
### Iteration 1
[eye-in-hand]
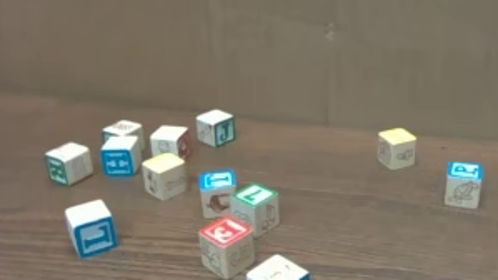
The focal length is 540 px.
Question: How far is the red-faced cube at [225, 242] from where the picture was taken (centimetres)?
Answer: 39.0 cm.


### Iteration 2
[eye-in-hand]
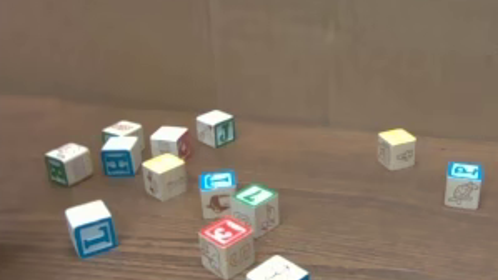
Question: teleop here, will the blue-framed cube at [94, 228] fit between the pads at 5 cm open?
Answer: Yes.

